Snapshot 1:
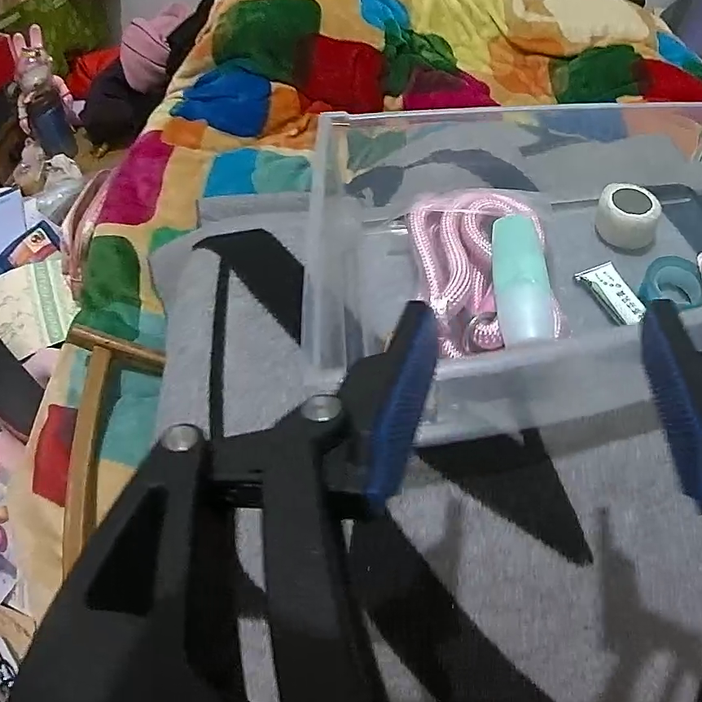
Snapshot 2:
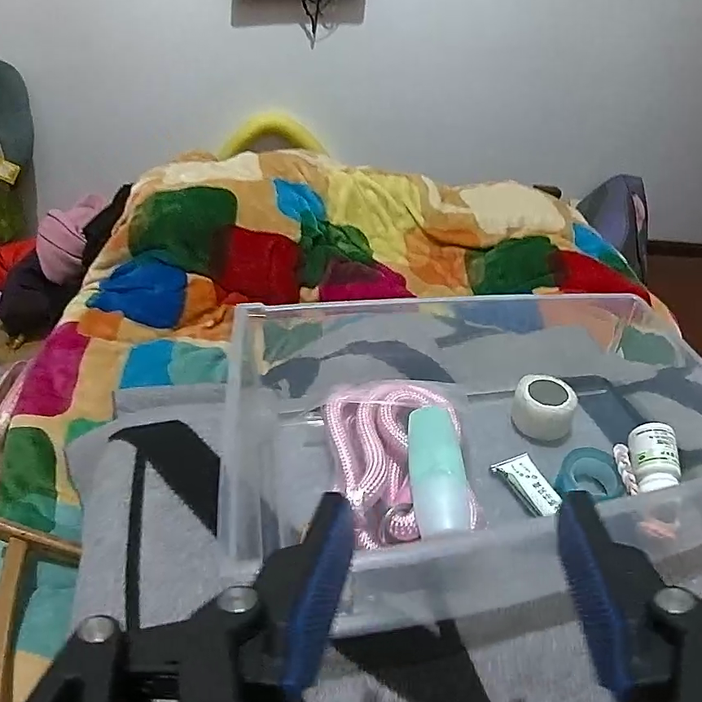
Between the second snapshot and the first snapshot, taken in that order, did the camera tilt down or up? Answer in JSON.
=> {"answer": "down"}
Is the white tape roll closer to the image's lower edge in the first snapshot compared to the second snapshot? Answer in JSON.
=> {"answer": "no"}
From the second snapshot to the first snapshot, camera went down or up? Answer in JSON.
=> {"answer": "down"}
